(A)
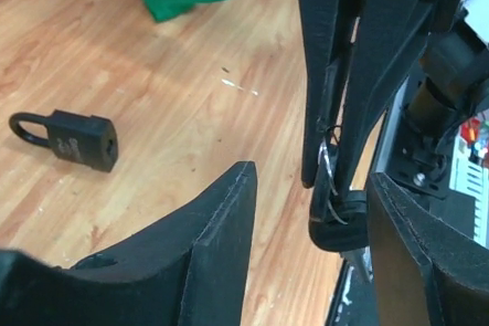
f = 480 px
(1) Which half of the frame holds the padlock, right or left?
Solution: Left.
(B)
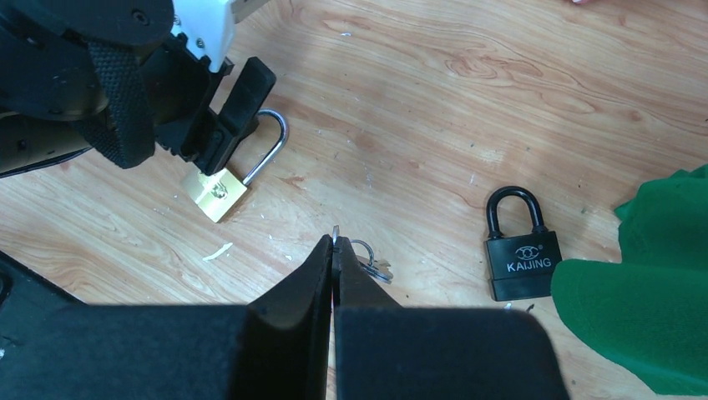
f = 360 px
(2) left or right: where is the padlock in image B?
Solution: Right.
